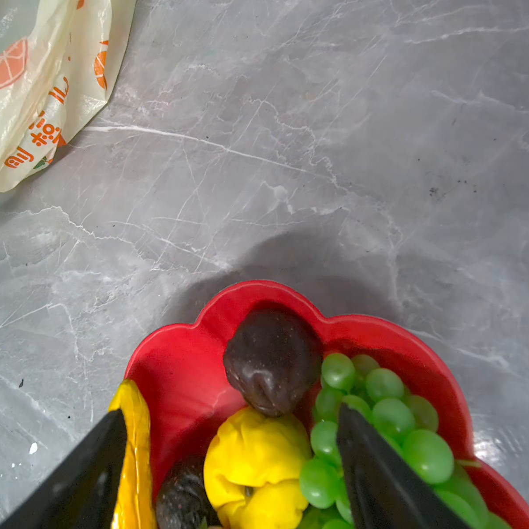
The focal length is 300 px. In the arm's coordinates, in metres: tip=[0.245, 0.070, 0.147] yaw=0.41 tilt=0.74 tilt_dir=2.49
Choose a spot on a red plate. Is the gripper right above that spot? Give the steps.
Red plate: at (176, 370)
Going straight down, the gripper lands at: (280, 379)
Gap right in the image ≈ -0.091 m
Gap up in the image ≈ -0.008 m, after correcting for the viewing angle (in raw pixels, the point is above the landing spot)
Image right, in the arm's axes = (cos(yaw), sin(yaw)) = (cos(0.41), sin(0.41)) = (0.917, 0.399)
Image up, in the arm's axes = (-sin(yaw), cos(yaw)) = (-0.399, 0.917)
Move = gap right × image right + gap up × image up = -0.091 × (0.917, 0.399) + (-0.008) × (-0.399, 0.917) = (-0.080, -0.044) m
Goal = tip + move = (0.245, 0.070) + (-0.080, -0.044) = (0.165, 0.026) m
Length of the move = √((-0.080)² + (-0.044)²) = 0.091 m
Lined up (within 0.02 m)? 0.091 ≥ 0.02, so no
